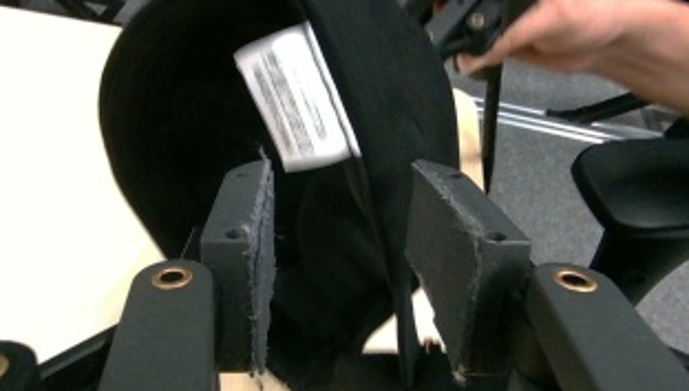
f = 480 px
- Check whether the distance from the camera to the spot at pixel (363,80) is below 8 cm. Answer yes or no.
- no
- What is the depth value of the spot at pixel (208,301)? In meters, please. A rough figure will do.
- approximately 0.06 m
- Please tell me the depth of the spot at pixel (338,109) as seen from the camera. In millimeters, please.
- approximately 135 mm
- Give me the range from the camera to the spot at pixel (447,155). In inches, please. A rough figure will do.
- approximately 7 in
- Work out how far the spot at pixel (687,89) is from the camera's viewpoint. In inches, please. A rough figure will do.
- approximately 13 in
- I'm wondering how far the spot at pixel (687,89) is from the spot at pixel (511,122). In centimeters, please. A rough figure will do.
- approximately 119 cm
